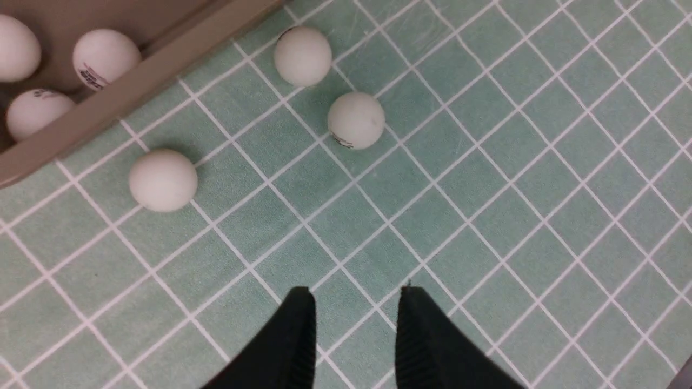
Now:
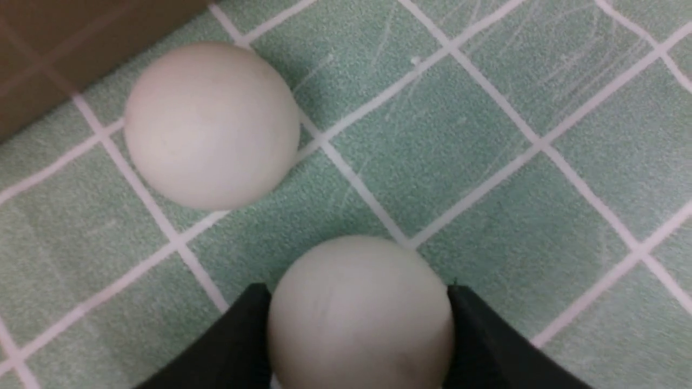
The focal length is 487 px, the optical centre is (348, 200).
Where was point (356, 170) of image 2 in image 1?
[346, 76]
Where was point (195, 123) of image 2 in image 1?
[306, 55]
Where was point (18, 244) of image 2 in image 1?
[223, 100]
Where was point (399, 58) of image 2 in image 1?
[360, 31]
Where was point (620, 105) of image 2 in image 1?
[440, 53]
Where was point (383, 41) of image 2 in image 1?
[353, 24]
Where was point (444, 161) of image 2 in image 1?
[378, 73]
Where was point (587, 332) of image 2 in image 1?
[425, 132]
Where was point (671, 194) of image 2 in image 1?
[456, 86]
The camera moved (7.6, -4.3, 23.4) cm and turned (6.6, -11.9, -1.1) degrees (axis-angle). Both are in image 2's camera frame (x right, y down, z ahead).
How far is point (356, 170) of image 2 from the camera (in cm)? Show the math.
Same point in image 1: (346, 76)
Lens distortion: small
Without the rotation = (346, 76) rotated by (-6.6, 11.9, 1.1) degrees = (449, 133)
Shift in x = 449 − 356 = 93 px
Pixels from centre = 449 − 348 = 101 px
Depth = (focal length × move right − pixels from centre × move ahead) / shift = (487 × 7.6 − 101 × 23.4) / 93 = (3701.2 − 2363.4) / 93 = 1337.8 / 93 = 14.4 cm
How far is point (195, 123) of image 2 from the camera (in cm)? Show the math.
Same point in image 1: (306, 55)
Lens distortion: small
Without the rotation = (306, 55) rotated by (-6.6, 11.9, 1.1) degrees = (410, 114)
Shift in x = 410 − 195 = 215 px
Pixels from centre = 410 − 348 = 62 px
Depth = (focal length × move right − pixels from centre × move ahead) / shift = (487 × 7.6 − 62 × 23.4) / 215 = (3701.2 − 1450.8) / 215 = 2250.4 / 215 = 10.5 cm
